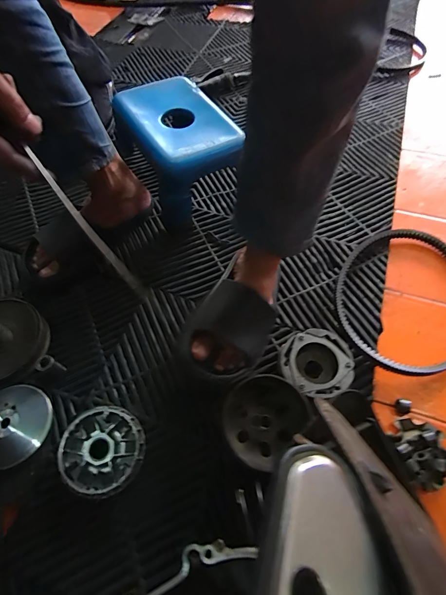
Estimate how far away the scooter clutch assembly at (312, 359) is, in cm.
49.3
